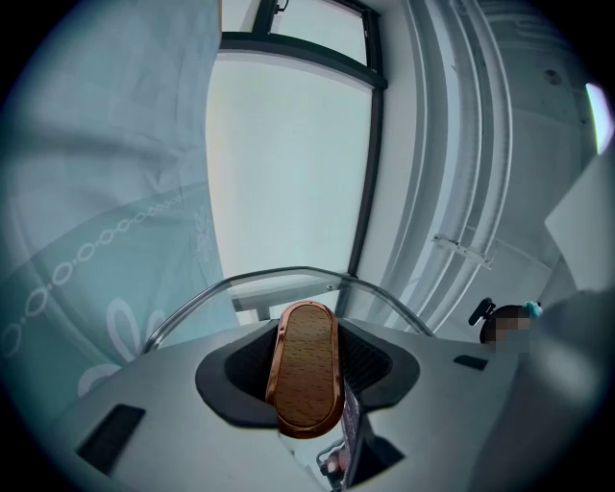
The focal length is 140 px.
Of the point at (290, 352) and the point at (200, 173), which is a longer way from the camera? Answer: point at (200, 173)
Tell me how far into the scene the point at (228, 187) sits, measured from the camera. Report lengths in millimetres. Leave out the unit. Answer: 715
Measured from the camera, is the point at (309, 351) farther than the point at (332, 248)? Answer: Nope
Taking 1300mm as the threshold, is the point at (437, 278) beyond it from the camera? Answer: Nope
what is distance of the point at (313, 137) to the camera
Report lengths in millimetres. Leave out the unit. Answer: 772
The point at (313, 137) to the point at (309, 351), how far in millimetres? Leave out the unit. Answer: 1012
